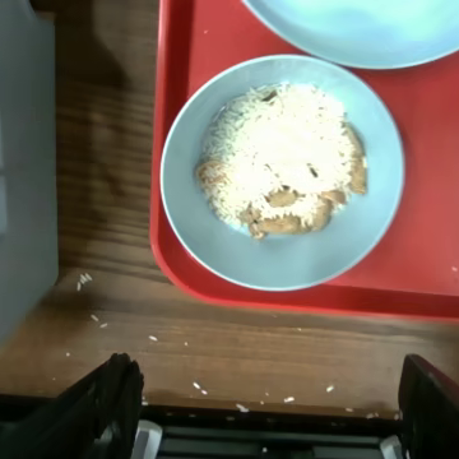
<question>Lateral offset, tool tip to the small white bowl seen at column 283, row 172?</question>
<answer>right 0.8 cm</answer>
<question>would 37 cm of forward travel leave the gripper short of the small white bowl seen at column 283, row 172
True or false?</question>
<answer>false</answer>
